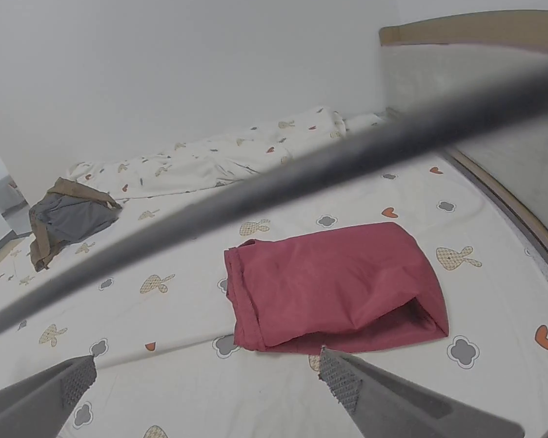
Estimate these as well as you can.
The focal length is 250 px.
Tell me the distance from the viewpoint to the spot at (50,165).
(A) 1488mm
(B) 731mm
A
The spot at (404,50) and the spot at (160,90): which one is nearer to the camera?
(A) the spot at (160,90)
(B) the spot at (404,50)
B
Tell me which of the spot at (34,100) and the spot at (291,404) sits nearer to the lens.
(A) the spot at (291,404)
(B) the spot at (34,100)
A
Check whether the distance from the camera to the spot at (293,73) is below 3000mm.
(A) No
(B) Yes
B
Checking: how far is the spot at (355,382) from my camera right now?
(A) 50mm
(B) 122mm
(C) 78mm
(D) 192mm
C
